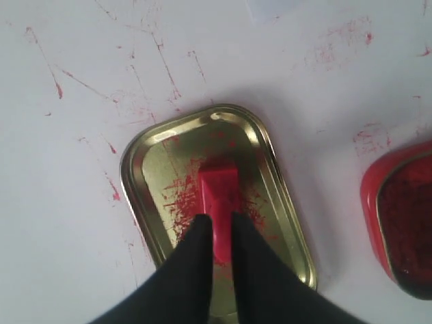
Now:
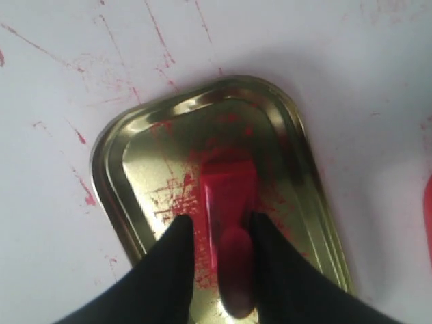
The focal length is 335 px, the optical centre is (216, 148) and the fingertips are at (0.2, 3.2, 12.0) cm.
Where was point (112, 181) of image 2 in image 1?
[134, 181]
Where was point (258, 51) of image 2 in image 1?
[238, 88]
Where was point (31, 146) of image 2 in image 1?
[75, 155]
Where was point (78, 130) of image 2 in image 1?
[111, 144]
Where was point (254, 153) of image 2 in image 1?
[236, 160]
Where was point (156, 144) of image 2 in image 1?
[166, 154]
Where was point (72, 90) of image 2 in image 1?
[108, 115]
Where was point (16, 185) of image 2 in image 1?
[61, 185]
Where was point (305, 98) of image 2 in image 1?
[271, 120]
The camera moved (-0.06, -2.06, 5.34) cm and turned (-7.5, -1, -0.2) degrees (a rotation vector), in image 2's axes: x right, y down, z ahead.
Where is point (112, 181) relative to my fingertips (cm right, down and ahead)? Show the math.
In image 1: (134, 181)
Lens distortion: small
Corrected for the turn = (134, 181) rotated by (7.5, 1, 0.2) degrees = (140, 137)
Shift in y = 137 - 181 = -44 px
Pixels from centre = 137 - 148 = -11 px
Depth = (focal length · move down - pixels from centre · move ahead) / shift = (335 · (-2.06) - (-11) · 5.34) / (-44) = (-690.1 - (-58.74)) / (-44) = -631.36 / (-44) = 14.3 cm
Right of the camera = (x - centre x) · depth / focal length = (112 - 216) · 14.3 / 335 = -4.4 cm
Down from the camera = (y - centre y) · depth / focal length = (181 - 148) · 14.3 / 335 = 1.4 cm
From the fingertips = (right, down, depth) - fingertips = (-4.4, 1.4, 14.3) - (0.2, 3.2, 12.0) = (-4.6, -1.8, 2.3) cm
If I closed now, would that point be between the fingertips? no
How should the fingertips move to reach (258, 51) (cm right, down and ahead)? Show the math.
In image 1: (238, 88)
Lens distortion: small
Corrected for the turn = (238, 88) rotated by (7.5, 1, 0.2) degrees = (245, 41)
Shift in x = 245 - 258 = -13 px
Pixels from centre = 245 - 216 = 29 px
Depth = (focal length · move right - pixels from centre · move ahead) / shift = (335 · (-0.06) - 29 · 5.34) / (-13) = (-20.1 - 154.86) / (-13) = -174.96 / (-13) = 13.5 cm
Right of the camera = (x - centre x) · depth / focal length = (258 - 216) · 13.5 / 335 = 1.7 cm
Down from the camera = (y - centre y) · depth / focal length = (51 - 148) · 13.5 / 335 = -3.9 cm
From the fingertips = (right, down, depth) - fingertips = (1.7, -3.9, 13.5) - (0.2, 3.2, 12.0) = (1.5, -7.1, 1.5) cm
If I closed now, would that point be between the fingertips? no
